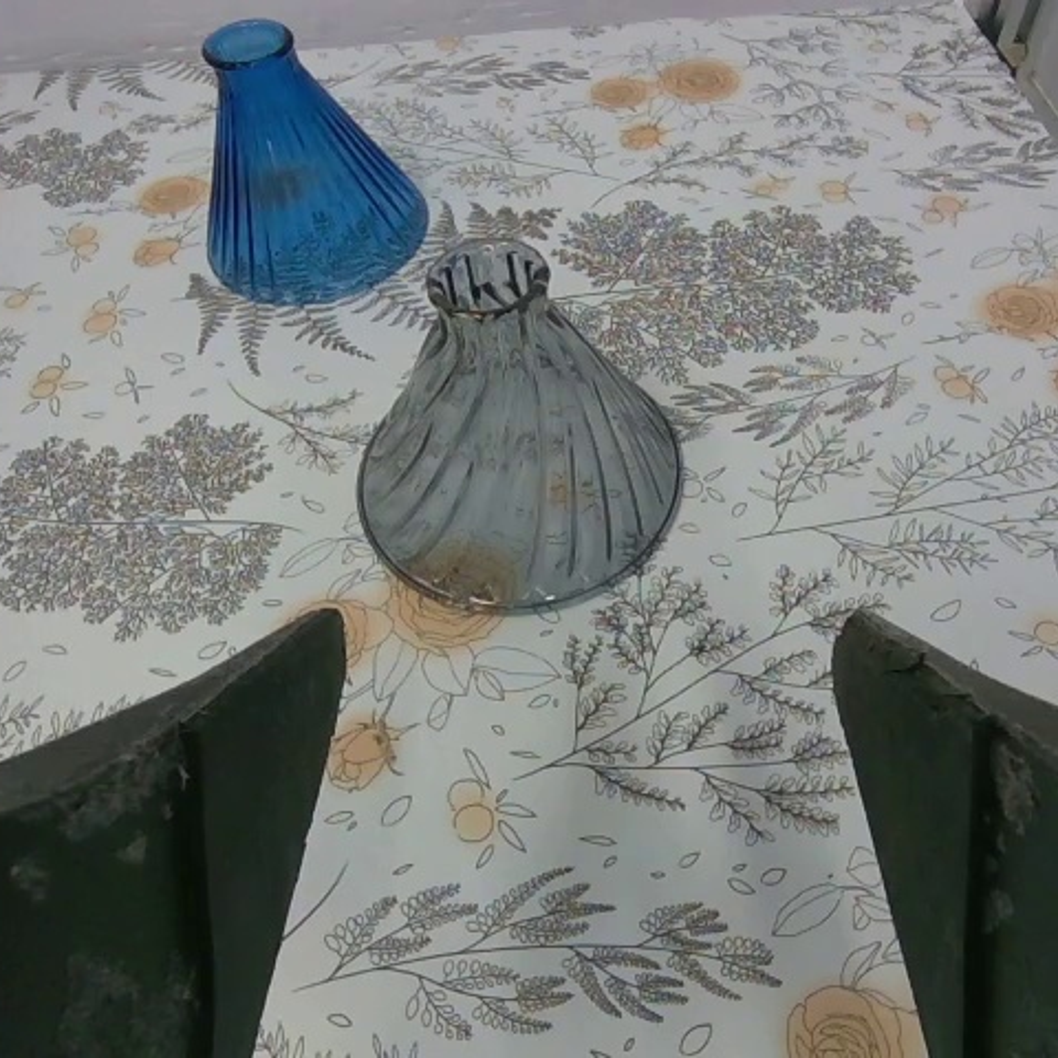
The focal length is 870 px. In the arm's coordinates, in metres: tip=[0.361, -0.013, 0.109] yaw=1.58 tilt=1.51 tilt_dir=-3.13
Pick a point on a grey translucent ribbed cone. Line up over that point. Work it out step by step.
Grey translucent ribbed cone: pixel (521, 468)
Spot straight below the gripper: (598, 816)
Offset right in the image ≈ -0.020 m
Offset up in the image ≈ 0.084 m
Image right, in the arm's axes = (cos(yaw), sin(yaw)) = (cos(1.58), sin(1.58)) = (-0.009, 1.000)
Image up, in the arm's axes = (-sin(yaw), cos(yaw)) = (-1.000, -0.009)
Move = offset right × image right + offset up × image up = -0.020 × (-0.009, 1.000) + 0.084 × (-1.000, -0.009) = (-0.084, -0.021) m
Goal = tip + move = (0.361, -0.013) + (-0.084, -0.021) = (0.277, -0.034) m
Length of the move = √((-0.084)² + (-0.021)²) = 0.087 m
Lined up before moving (within 0.02 m)? 0.087 ≥ 0.02, so no
